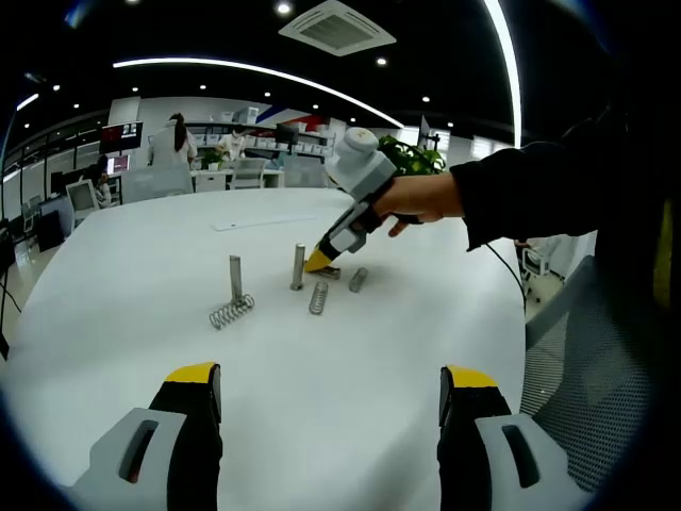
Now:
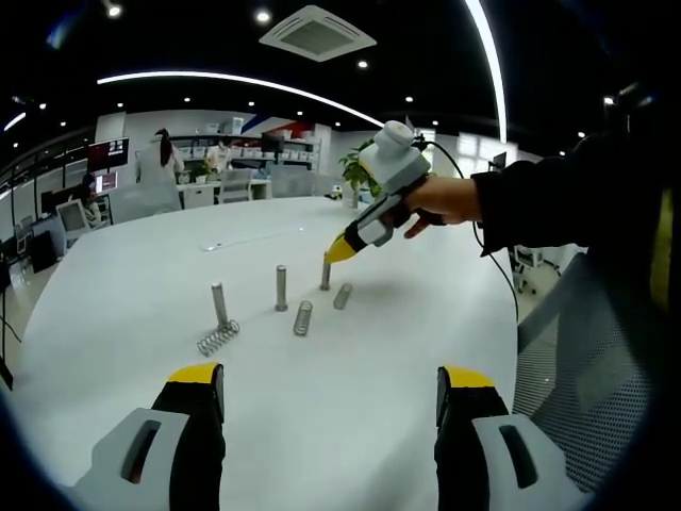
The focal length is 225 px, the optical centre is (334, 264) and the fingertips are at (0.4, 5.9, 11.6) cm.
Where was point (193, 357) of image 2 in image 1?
[203, 332]
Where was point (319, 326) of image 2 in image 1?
[334, 308]
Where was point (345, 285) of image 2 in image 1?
[360, 270]
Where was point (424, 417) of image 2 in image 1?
[425, 412]
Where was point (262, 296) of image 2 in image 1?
[277, 274]
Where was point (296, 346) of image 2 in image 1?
[310, 326]
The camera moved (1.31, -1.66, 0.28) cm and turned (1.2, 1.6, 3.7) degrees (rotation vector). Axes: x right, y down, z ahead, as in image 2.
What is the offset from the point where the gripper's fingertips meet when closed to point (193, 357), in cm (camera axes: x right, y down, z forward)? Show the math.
Same point in image 1: (203, 332)
Lens distortion: too large to triangulate
Depth by eye ≈ 17.8 cm
Right of the camera ≈ -14.1 cm
Down from the camera ≈ 9.2 cm
Offset = (right, down, depth) − fingertips = (-14.1, 9.2, 17.8) − (0.4, 5.9, 11.6) = (-14.5, 3.3, 6.2) cm
Is that point where the fingertips would close? no
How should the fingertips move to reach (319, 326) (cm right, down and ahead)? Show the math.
Same point in image 1: (334, 308)
Lens distortion: too large to triangulate
Depth by eye ≈ 25.6 cm
Right of the camera ≈ -1.8 cm
Down from the camera ≈ 7.3 cm
Offset = (right, down, depth) − fingertips = (-1.8, 7.3, 25.6) − (0.4, 5.9, 11.6) = (-2.2, 1.4, 14.0) cm
Is that point where the fingertips would close? no
